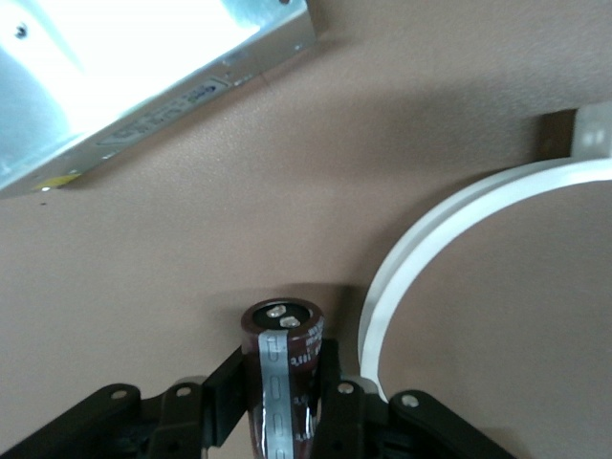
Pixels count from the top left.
Query: Compute the depth of the capacitor at pixel x=283, y=369 in camera coordinates. Measure in centimetres.
Result: roughly 12.6 centimeters
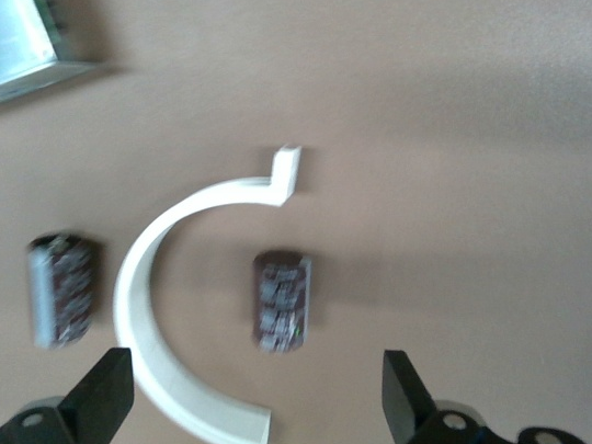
Query: Compute the depth of the white curved clip at pixel x=136, y=309 in camera coordinates. Measure in centimetres.
Result: roughly 24.7 centimeters
